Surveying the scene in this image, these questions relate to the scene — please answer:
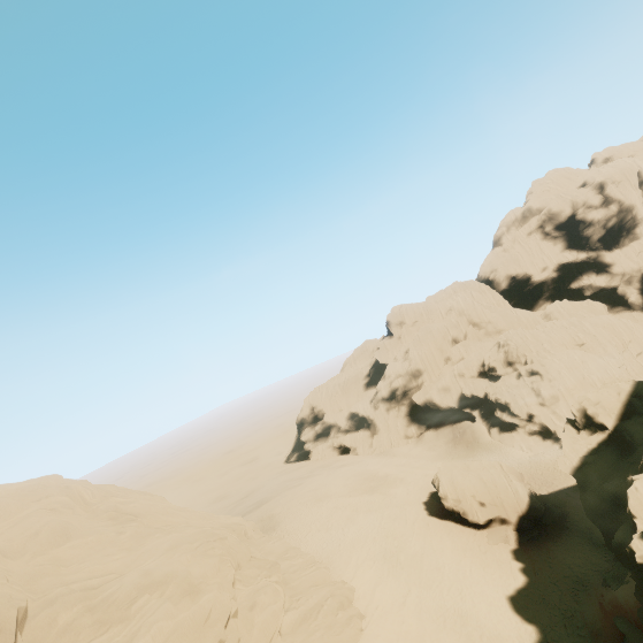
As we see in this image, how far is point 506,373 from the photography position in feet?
205

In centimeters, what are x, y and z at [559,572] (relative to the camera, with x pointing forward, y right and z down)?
(2986, 1873, 1988)

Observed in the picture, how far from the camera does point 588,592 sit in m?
26.9

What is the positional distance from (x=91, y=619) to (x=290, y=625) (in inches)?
532

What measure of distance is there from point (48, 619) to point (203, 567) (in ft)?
24.5

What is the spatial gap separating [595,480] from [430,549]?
15972 mm

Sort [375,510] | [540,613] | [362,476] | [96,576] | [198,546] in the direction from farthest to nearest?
[362,476], [375,510], [540,613], [198,546], [96,576]

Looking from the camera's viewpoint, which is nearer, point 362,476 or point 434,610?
point 434,610

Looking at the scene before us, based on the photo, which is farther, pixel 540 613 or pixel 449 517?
pixel 449 517

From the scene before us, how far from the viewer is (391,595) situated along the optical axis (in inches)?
1194

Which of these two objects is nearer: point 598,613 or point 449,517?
point 598,613

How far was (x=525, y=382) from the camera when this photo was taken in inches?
2258

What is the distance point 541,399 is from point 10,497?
194ft

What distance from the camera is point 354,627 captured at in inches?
998

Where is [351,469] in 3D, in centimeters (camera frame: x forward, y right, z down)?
(6395, 503, 2581)

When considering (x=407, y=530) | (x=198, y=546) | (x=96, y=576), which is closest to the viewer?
(x=96, y=576)

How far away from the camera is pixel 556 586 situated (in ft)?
94.0

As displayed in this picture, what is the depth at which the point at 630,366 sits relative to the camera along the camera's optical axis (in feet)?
205

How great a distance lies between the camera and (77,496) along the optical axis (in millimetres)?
25010

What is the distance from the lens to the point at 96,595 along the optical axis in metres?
16.9

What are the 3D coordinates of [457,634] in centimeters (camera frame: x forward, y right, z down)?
(2615, 942, 2192)

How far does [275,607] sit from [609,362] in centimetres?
5675

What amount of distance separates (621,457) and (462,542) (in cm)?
1615
